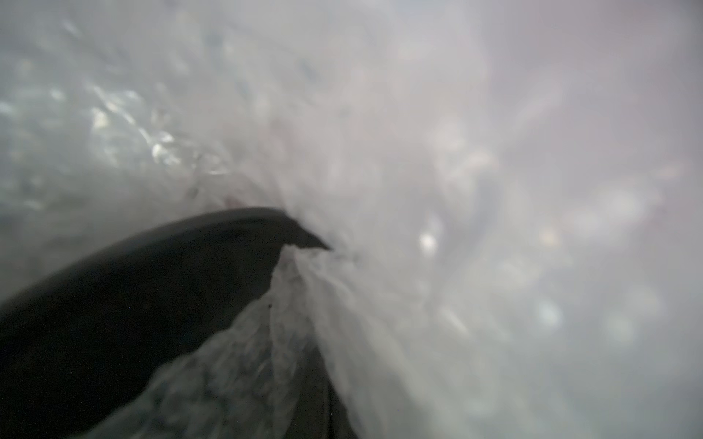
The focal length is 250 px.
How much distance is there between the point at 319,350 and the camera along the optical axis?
0.09 metres

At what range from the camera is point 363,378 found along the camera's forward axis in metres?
0.10

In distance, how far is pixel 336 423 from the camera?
2.44 inches

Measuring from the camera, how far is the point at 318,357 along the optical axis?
0.08 m

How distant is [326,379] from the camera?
0.08 meters

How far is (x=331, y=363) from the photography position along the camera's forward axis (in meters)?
0.08

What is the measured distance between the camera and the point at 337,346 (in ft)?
0.29
